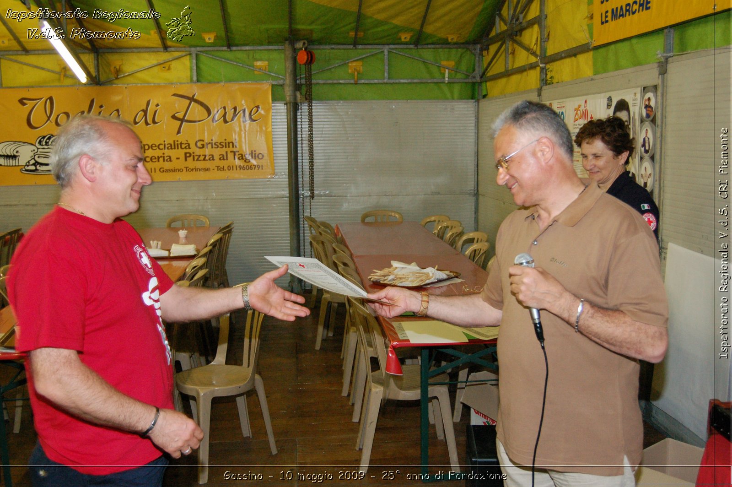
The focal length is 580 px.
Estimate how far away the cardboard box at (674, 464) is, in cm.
272.1
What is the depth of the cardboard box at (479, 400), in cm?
347.3
